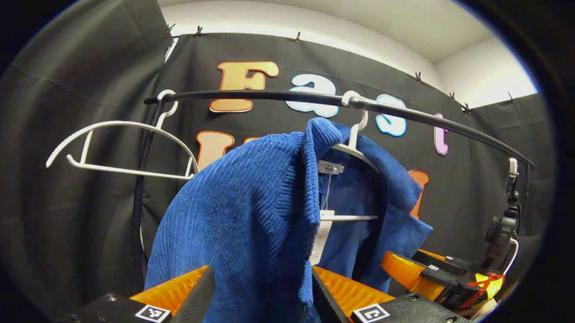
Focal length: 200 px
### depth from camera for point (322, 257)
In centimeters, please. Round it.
The camera is 26 cm from point (322, 257).

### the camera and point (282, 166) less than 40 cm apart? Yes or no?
yes

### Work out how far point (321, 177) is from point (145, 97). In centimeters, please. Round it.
It's about 86 cm.

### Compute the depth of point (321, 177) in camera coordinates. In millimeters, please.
The camera is 226 mm from point (321, 177).

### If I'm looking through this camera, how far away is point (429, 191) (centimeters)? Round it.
Close to 76 cm.

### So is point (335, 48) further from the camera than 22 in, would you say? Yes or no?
yes

